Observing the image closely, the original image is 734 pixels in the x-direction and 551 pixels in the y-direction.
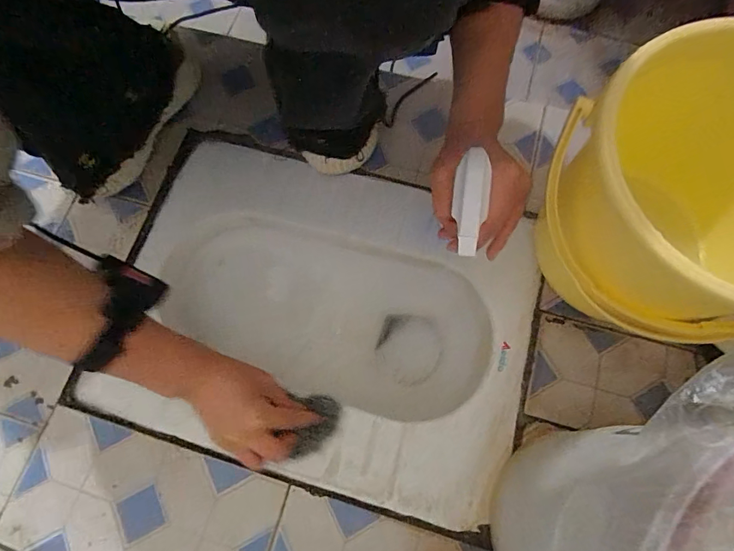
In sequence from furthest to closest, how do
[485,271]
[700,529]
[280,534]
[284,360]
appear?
[284,360]
[485,271]
[280,534]
[700,529]

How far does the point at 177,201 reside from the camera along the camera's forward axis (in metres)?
0.568

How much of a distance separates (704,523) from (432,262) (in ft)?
1.303

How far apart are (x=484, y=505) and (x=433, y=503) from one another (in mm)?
56

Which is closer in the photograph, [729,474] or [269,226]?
[729,474]

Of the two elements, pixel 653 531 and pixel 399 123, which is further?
pixel 399 123

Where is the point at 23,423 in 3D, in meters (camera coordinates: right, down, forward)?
(-0.403, 0.173, 0.478)

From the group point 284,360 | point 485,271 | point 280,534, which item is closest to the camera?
point 280,534

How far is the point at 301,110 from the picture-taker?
1.723 ft

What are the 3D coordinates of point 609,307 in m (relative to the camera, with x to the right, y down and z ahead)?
(0.234, 0.031, 0.392)

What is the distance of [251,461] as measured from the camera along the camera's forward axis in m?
0.421

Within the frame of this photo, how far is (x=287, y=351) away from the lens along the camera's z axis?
58.3 cm

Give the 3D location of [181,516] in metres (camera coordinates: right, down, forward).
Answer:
(-0.205, 0.266, 0.450)

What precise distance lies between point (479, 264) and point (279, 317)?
0.287 meters

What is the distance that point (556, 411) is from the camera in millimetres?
465

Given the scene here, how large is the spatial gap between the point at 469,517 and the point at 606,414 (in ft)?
0.636

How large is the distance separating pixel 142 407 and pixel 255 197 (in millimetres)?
307

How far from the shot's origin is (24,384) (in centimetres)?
48.9

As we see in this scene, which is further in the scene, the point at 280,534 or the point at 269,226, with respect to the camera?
the point at 269,226

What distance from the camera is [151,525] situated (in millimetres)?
448

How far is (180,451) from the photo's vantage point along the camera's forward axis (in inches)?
18.58

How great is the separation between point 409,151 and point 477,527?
0.467 m

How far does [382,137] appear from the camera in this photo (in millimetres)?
567
